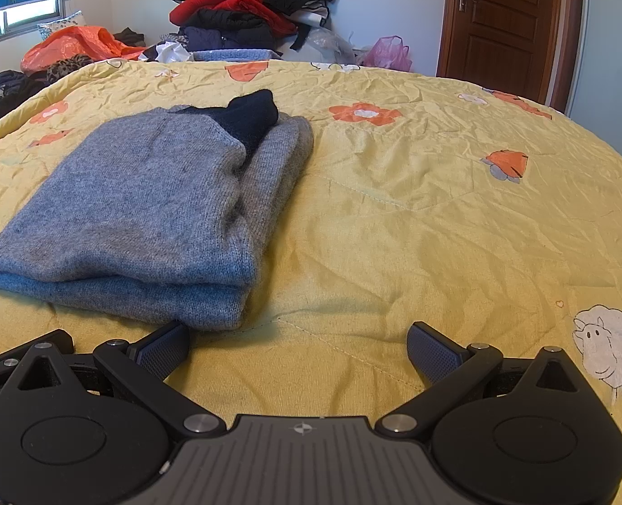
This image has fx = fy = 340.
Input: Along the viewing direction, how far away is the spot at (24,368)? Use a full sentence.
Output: The picture puts the spot at (24,368) at a depth of 5.7 centimeters.
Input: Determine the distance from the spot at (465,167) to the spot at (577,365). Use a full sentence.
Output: The vector from the spot at (465,167) to the spot at (577,365) has a length of 21.5 centimeters.
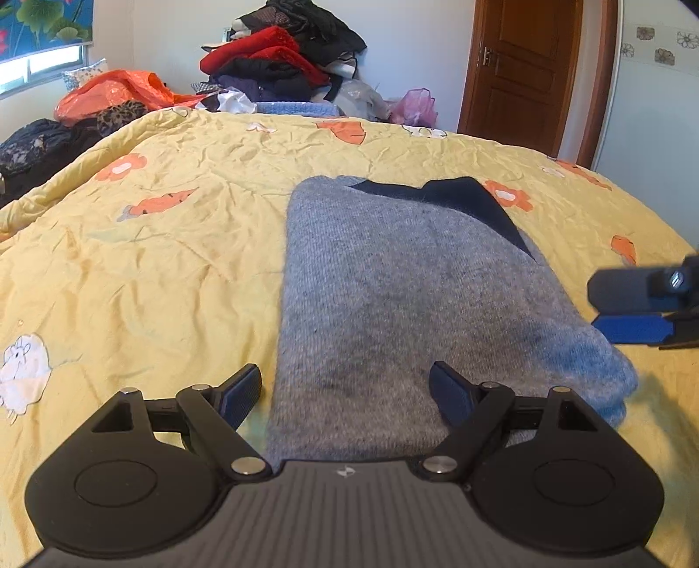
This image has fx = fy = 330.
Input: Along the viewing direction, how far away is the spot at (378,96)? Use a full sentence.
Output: The picture puts the spot at (378,96) at a depth of 176.9 centimeters.
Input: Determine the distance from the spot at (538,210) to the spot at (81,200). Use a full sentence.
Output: The vector from the spot at (538,210) to the spot at (81,200) has a length of 62.1 centimeters.
